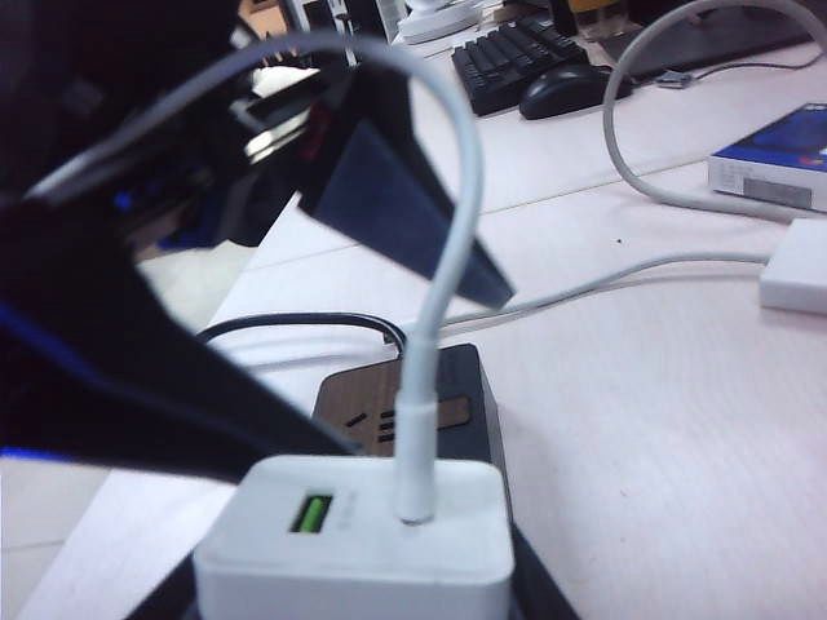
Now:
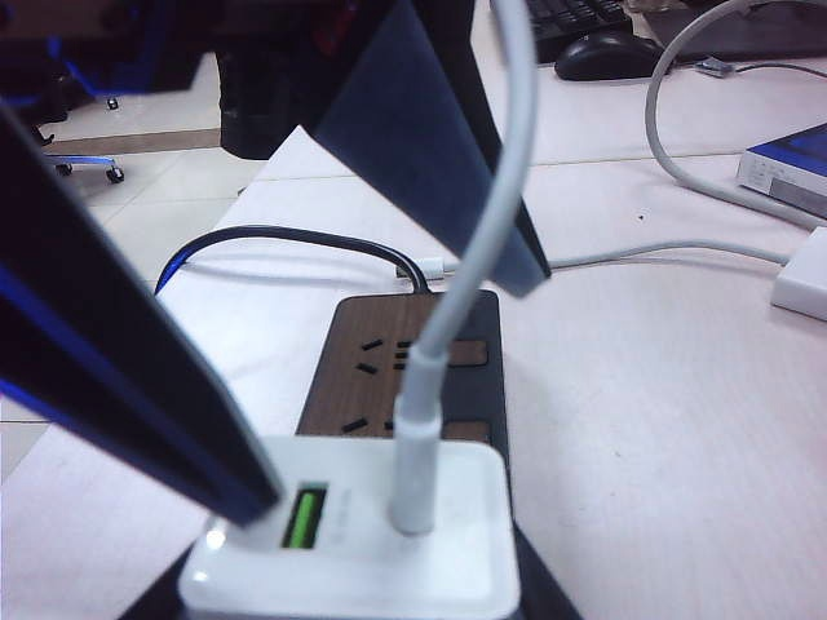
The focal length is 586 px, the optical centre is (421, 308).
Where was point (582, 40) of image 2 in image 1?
[540, 79]
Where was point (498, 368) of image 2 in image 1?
[483, 424]
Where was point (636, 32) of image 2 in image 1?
[592, 62]
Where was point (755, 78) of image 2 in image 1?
[716, 82]
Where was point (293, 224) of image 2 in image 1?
[281, 308]
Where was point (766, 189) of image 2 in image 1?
[740, 190]
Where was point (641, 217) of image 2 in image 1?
[619, 241]
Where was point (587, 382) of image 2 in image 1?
[583, 421]
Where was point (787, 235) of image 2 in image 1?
[767, 233]
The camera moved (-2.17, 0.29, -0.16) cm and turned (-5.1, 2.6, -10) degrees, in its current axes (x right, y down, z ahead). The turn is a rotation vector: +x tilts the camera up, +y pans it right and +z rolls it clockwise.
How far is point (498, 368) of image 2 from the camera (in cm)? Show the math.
Same point in image 1: (483, 424)
Lens distortion: small
With the camera's turn undone = (483, 424) rotated by (5.1, -2.6, 10) degrees = (439, 377)
Parallax in x = 439 − 498 = -59 px
Pixels from centre = 439 − 421 = 18 px
Depth = (focal length × move right − pixels from centre × move ahead) ÷ parallax = (586 × (-2.17) − 18 × (-0.16)) ÷ (-59) = (-1271.62 − (-2.88)) ÷ (-59) = -1268.74 ÷ (-59) = 21.5 cm
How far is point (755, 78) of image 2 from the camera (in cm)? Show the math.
Same point in image 1: (716, 82)
Lens distortion: small
With the camera's turn undone = (716, 82) rotated by (5.1, -2.6, 10) degrees = (732, 80)
Parallax in x = 732 − 755 = -23 px
Pixels from centre = 732 − 421 = 311 px
Depth = (focal length × move right − pixels from centre × move ahead) ÷ parallax = (586 × (-2.17) − 311 × (-0.16)) ÷ (-23) = (-1271.62 − (-49.76)) ÷ (-23) = -1221.86 ÷ (-23) = 53.1 cm
